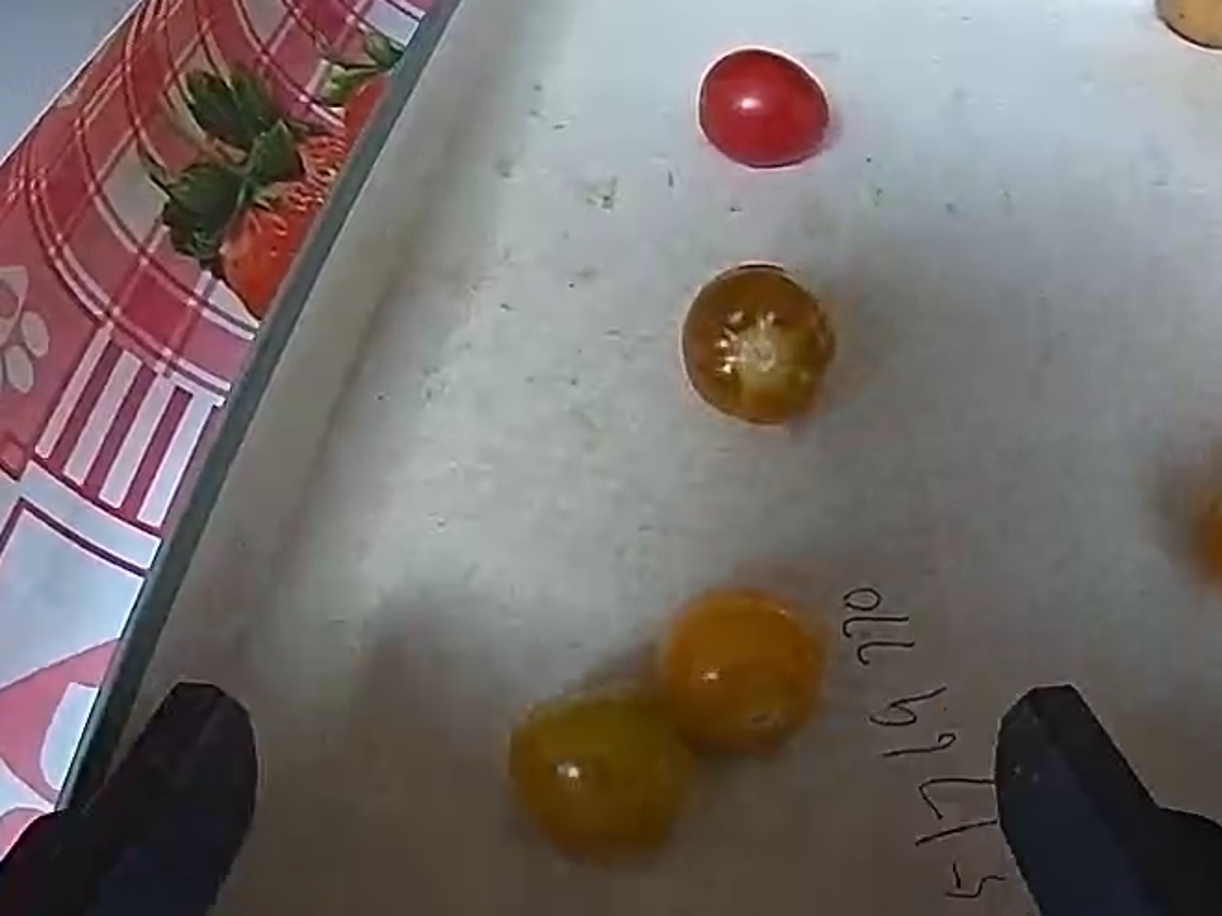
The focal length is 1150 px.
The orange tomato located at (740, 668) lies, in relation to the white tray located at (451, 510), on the right side of it in the image.
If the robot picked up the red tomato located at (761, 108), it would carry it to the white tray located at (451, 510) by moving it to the left in the frame.
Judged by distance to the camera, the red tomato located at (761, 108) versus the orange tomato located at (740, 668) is farther.
